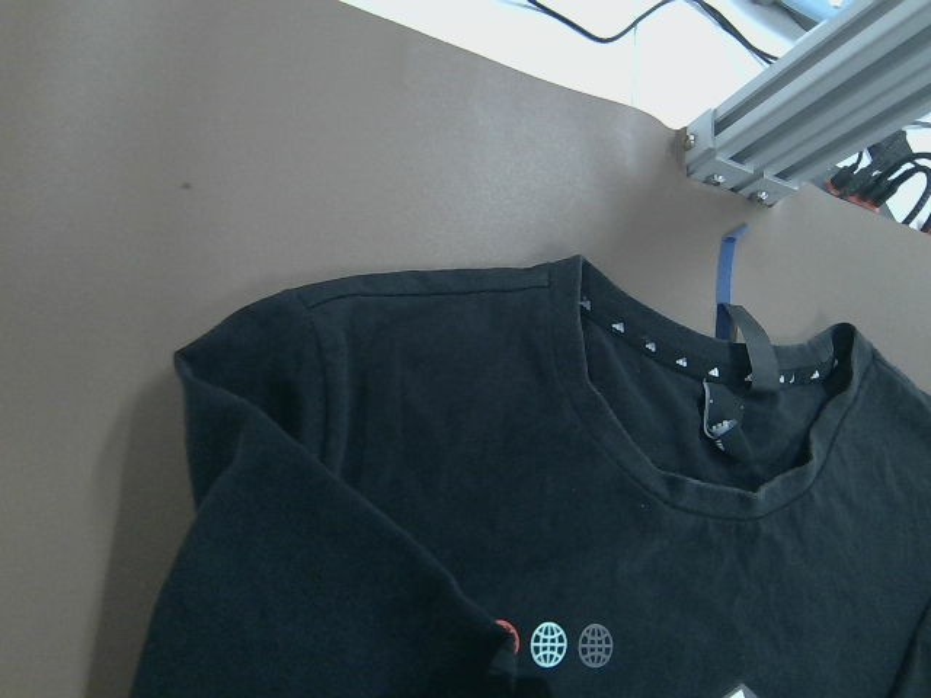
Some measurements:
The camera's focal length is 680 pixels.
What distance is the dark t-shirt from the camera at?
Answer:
30.2 centimeters
